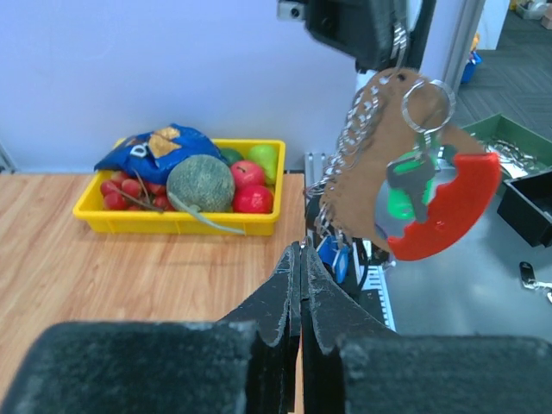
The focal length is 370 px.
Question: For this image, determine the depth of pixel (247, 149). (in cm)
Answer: 83.4 centimeters.

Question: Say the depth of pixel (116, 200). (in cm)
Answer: 70.9 centimeters.

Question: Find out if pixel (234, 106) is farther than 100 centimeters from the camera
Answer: No.

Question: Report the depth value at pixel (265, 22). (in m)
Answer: 0.700 meters.

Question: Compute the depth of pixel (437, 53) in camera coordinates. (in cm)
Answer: 70.5 centimeters.

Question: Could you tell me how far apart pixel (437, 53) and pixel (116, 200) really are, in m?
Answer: 0.672 meters.

